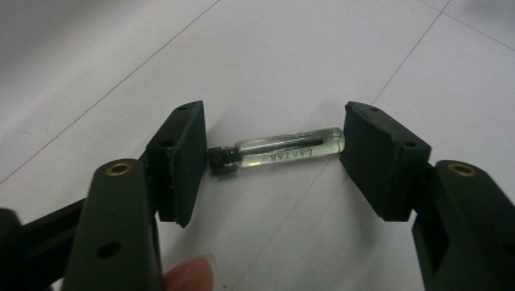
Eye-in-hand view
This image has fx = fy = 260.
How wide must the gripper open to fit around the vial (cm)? roughly 1.0 centimetres
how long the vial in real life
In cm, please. roughly 5.1 centimetres
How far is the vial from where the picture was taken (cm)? roughly 10.1 centimetres
